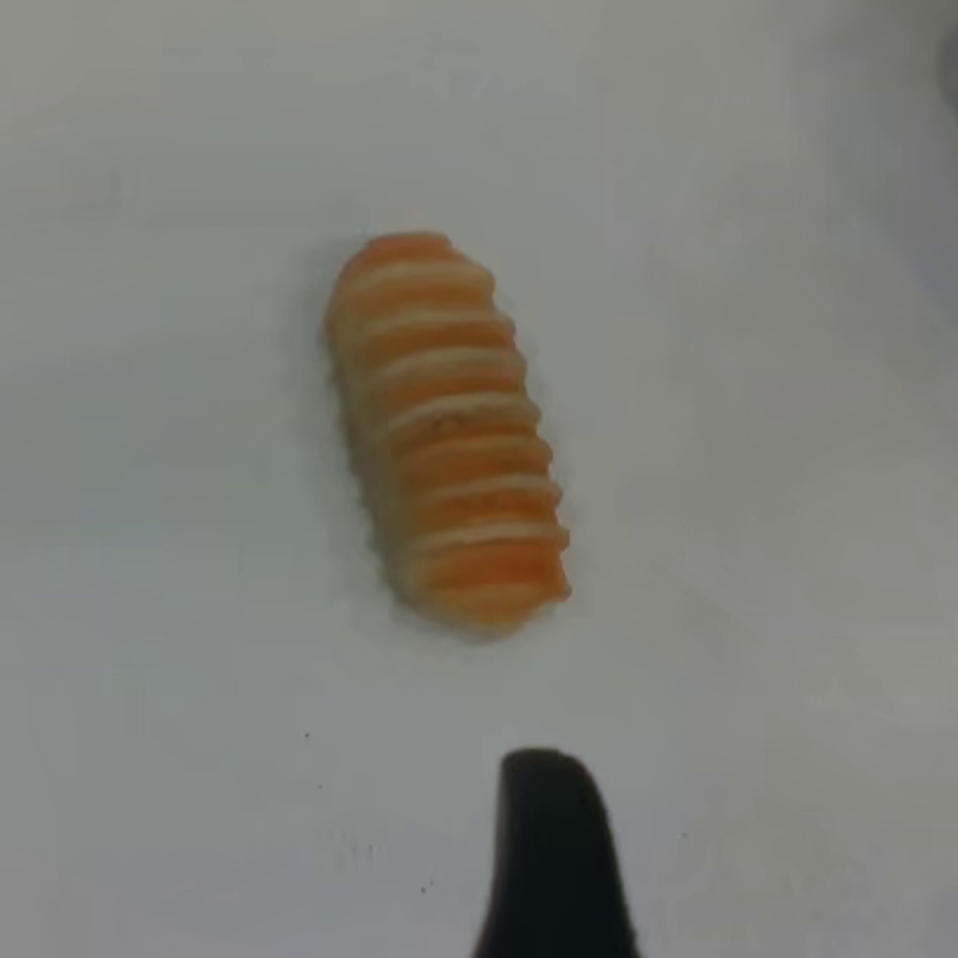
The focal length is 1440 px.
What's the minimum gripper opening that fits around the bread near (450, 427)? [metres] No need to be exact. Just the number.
0.07
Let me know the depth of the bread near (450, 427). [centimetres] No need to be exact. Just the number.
47
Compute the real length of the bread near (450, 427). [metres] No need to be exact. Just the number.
0.15
